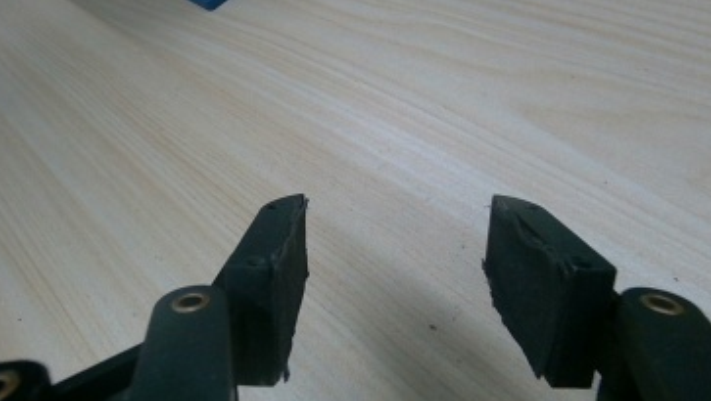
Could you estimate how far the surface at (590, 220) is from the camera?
I'd estimate 13.3 centimeters.

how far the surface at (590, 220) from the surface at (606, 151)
Roughly 2.8 centimeters in a straight line.

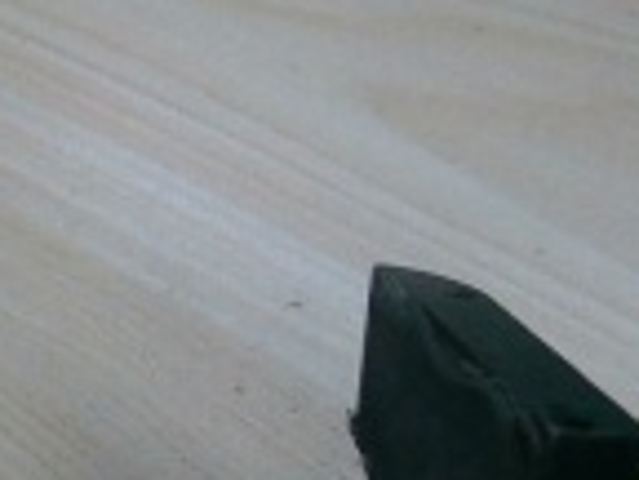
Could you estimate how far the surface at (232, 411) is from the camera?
I'd estimate 14.7 centimeters.

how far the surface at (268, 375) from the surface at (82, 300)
Roughly 3.4 centimeters in a straight line.

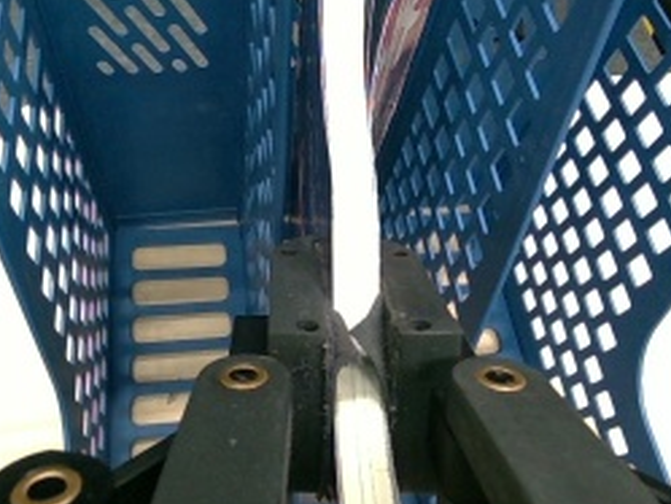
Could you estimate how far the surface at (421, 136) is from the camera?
I'd estimate 28.6 centimeters.

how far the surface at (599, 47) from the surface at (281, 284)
Roughly 11.7 centimeters in a straight line.

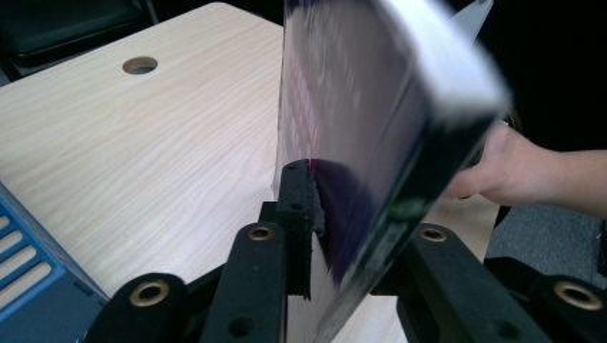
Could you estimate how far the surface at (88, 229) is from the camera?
I'd estimate 29.4 centimeters.

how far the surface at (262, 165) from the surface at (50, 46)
Roughly 92.2 centimeters in a straight line.

